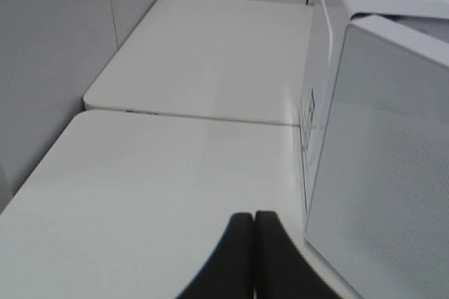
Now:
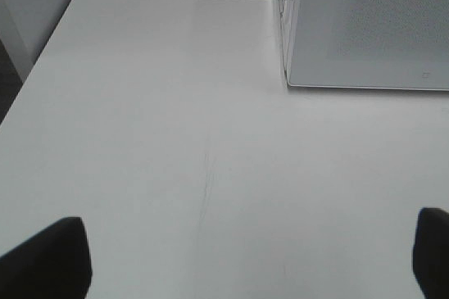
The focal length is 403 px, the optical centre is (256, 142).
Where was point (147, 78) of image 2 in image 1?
[141, 220]
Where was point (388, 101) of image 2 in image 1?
hidden
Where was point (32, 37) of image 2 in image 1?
[17, 162]
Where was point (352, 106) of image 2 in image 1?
hidden
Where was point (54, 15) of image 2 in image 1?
[50, 135]
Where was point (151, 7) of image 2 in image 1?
[159, 130]
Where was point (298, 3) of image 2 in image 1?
[330, 153]
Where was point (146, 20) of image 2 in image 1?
[151, 144]
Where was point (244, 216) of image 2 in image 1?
out of view
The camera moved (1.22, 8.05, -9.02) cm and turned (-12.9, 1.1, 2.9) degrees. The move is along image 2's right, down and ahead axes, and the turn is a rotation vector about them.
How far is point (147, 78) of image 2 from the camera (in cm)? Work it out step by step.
In image 1: (141, 220)
Lens distortion: small
Without the rotation = (141, 220) rotated by (12.9, -1.1, -2.9) degrees = (137, 134)
Shift in y = 134 - 78 = 56 px
Pixels from centre = 134 - 142 = -8 px
Depth = (focal length * move down - pixels from centre * move ahead) / shift = (403 * 8.05 - (-8) * (-9.02)) / 56 = (3244.15 - 72.16) / 56 = 3171.99 / 56 = 56.6 cm
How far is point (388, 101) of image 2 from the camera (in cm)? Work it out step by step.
In image 1: hidden, so can't triangulate
Depth by eye ~ 54.1 cm
